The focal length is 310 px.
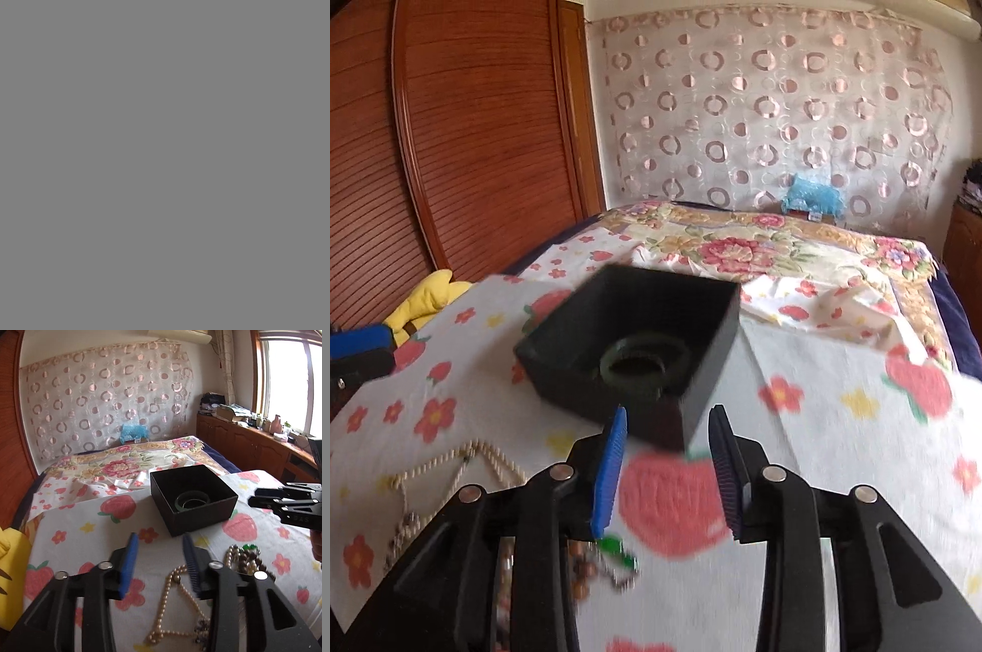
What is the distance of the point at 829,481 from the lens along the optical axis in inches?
6.12

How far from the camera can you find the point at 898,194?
1.322 metres

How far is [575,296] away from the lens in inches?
10.04

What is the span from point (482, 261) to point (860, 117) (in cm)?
206.1

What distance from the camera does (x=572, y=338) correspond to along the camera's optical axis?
258mm

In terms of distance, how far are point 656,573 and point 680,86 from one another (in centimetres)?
221.6

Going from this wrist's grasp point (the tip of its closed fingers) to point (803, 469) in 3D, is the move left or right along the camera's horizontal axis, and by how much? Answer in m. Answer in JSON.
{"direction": "right", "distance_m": 0.088}

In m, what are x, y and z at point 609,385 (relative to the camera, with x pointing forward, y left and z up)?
(0.169, 0.026, -0.033)

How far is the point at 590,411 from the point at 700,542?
4.38 inches

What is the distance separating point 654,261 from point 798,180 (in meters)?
1.353

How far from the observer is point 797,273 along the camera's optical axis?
0.892 m

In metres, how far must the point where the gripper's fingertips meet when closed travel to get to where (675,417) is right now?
0.033

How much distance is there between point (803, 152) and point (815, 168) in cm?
12.7

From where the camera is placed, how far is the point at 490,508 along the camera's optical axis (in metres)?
0.063

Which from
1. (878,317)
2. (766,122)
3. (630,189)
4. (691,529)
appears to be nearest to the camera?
(691,529)

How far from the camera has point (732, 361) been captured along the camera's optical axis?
0.249 m

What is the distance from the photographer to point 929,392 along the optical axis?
0.185 m

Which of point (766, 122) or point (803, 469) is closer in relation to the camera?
point (803, 469)

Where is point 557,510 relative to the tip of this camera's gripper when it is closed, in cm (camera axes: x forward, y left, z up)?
(-6.5, 3.0, -0.3)

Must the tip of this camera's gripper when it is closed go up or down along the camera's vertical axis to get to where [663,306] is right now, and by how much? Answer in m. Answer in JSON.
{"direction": "up", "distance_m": 0.059}

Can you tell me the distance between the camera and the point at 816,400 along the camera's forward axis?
206 mm

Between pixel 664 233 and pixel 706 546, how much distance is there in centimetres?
116.3

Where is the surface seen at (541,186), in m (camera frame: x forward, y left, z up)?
(1.086, 0.462, 0.559)

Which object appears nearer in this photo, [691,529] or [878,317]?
[691,529]

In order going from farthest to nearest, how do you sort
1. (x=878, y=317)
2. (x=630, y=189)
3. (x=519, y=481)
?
(x=630, y=189), (x=878, y=317), (x=519, y=481)

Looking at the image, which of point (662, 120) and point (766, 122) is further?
point (662, 120)

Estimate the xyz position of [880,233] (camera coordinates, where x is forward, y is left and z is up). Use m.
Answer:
(1.508, -1.407, 0.599)
